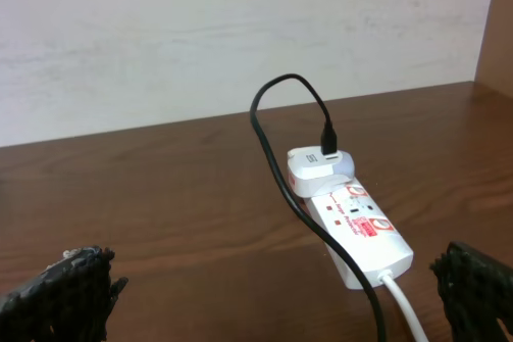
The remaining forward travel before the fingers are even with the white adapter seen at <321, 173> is 0.229 metres.
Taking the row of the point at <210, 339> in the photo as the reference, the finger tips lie above it.
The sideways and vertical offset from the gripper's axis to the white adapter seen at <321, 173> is 0.054 metres to the right and 0.084 metres down.
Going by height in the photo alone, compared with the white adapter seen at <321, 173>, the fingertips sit lower.
